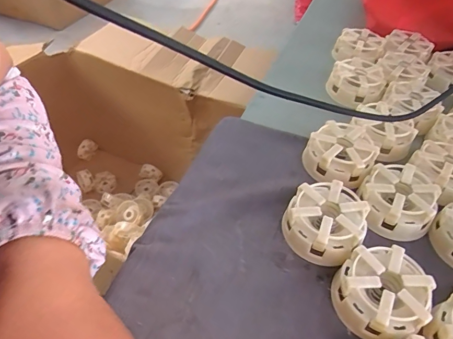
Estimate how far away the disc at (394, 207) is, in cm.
34.7
